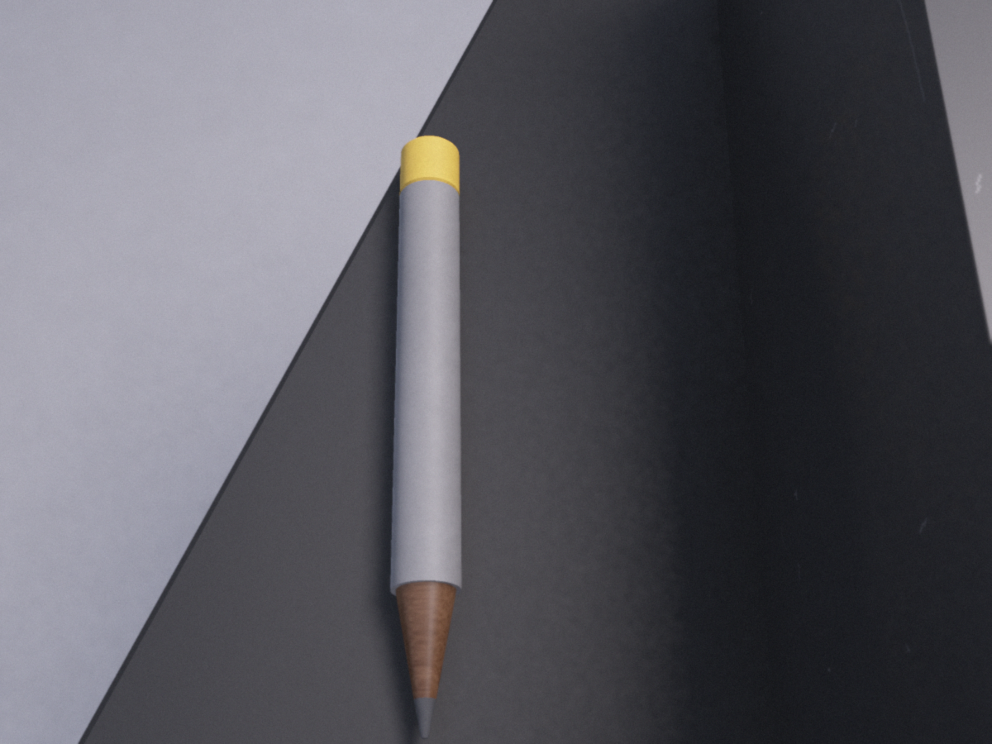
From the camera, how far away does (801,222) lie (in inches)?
8.96

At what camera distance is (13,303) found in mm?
1108

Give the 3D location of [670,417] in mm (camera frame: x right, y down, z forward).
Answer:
(41, 11, 266)

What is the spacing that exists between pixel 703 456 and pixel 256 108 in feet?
3.479

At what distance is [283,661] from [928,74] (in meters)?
0.168

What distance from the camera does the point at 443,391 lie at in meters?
0.252

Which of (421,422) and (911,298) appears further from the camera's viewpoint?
(421,422)

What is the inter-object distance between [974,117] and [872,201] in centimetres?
3.1

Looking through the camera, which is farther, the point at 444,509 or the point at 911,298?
the point at 444,509

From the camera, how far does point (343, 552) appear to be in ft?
0.817

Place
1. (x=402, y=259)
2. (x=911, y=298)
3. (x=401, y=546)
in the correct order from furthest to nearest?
(x=402, y=259) > (x=401, y=546) > (x=911, y=298)

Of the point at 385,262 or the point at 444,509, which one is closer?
the point at 444,509

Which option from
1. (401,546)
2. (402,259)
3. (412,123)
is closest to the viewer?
(401,546)

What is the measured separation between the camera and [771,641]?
23.8cm

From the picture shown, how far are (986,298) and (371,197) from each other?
3.501 feet

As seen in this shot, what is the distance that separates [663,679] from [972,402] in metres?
0.115

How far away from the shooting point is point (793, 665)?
0.725 feet

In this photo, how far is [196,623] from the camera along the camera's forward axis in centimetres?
24.1

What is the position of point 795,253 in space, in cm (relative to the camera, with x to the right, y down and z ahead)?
(6.2, -2.4, 23.1)

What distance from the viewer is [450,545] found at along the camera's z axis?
0.237 m

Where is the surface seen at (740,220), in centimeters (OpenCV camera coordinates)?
(6.2, -3.9, 28.5)

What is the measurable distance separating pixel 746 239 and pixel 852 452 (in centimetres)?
9.8

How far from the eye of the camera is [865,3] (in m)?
0.192
